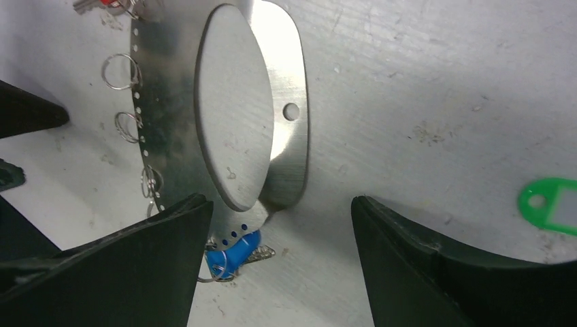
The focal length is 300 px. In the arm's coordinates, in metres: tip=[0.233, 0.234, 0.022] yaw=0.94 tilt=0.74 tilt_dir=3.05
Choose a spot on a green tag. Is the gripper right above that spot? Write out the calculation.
Green tag: pixel (548, 197)
Spot straight below the gripper: (294, 188)
Error right in the picture ≈ 0.111 m
Error up in the picture ≈ 0.012 m, ignoring height (the point only appears below the landing spot because of the viewpoint)
Picture right, in the arm's axes = (cos(yaw), sin(yaw)) = (cos(0.94), sin(0.94)) = (0.590, 0.808)
Picture up, in the arm's axes = (-sin(yaw), cos(yaw)) = (-0.808, 0.590)
Move = error right × picture right + error up × picture up = 0.111 × (0.590, 0.808) + 0.012 × (-0.808, 0.590) = (0.056, 0.097) m
Target = tip + move = (0.233, 0.234) + (0.056, 0.097) = (0.289, 0.331) m
Distance to move = √(0.056² + 0.097²) = 0.112 m
Lined up (within 0.02 m)? 0.112 ≥ 0.02, so no
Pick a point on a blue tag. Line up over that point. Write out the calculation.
Blue tag: pixel (229, 258)
Spot straight below the gripper: (294, 188)
Error right in the picture ≈ -0.042 m
Error up in the picture ≈ -0.051 m
Picture right, in the arm's axes = (cos(yaw), sin(yaw)) = (cos(0.94), sin(0.94)) = (0.590, 0.808)
Picture up, in the arm's axes = (-sin(yaw), cos(yaw)) = (-0.808, 0.590)
Move = error right × picture right + error up × picture up = -0.042 × (0.590, 0.808) + (-0.051) × (-0.808, 0.590) = (0.016, -0.064) m
Target = tip + move = (0.233, 0.234) + (0.016, -0.064) = (0.249, 0.170) m
Distance to move = √(0.016² + (-0.064)²) = 0.066 m
Lined up before the move (within 0.02 m)? 0.066 ≥ 0.02, so no
